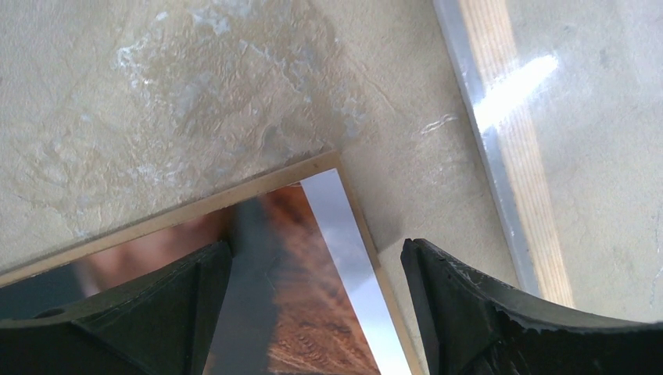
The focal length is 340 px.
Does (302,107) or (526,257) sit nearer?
(302,107)

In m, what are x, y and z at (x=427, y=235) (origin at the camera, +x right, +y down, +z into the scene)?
(0.044, 0.021, 0.161)

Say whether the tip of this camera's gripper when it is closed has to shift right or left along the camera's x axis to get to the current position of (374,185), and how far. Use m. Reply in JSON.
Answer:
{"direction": "right", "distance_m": 0.025}

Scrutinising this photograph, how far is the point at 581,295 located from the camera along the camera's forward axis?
0.185 metres

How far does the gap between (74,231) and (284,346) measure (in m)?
0.113

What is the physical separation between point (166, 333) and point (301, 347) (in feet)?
0.329

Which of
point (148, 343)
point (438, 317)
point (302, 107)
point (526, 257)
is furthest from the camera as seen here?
point (526, 257)

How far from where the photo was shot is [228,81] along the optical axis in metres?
0.128

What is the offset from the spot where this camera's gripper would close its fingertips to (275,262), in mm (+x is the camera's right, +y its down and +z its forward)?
(-21, 8, 9)

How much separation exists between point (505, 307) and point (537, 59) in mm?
107

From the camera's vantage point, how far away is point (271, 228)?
0.151 metres

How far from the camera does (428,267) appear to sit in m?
0.124

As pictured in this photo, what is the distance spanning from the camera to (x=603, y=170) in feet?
0.508

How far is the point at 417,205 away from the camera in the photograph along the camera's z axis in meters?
0.155

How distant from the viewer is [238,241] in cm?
15.3

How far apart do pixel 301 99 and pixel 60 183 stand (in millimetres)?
107

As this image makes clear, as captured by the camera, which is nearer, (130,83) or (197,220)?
(130,83)

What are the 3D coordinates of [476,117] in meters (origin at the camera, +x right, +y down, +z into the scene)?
(0.059, -0.031, 0.140)

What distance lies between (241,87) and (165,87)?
0.029 meters

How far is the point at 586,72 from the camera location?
136 mm

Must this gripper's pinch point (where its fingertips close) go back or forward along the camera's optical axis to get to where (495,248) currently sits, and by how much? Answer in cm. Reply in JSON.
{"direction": "forward", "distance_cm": 1.9}

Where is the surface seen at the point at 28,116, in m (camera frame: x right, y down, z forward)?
(-0.118, -0.029, 0.128)

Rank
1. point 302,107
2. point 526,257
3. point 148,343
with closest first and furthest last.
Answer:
point 148,343 → point 302,107 → point 526,257

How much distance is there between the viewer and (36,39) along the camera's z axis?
0.118 meters

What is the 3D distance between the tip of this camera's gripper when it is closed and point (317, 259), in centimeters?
1.3

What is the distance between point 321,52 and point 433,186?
0.245ft

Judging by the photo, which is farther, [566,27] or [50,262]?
[50,262]
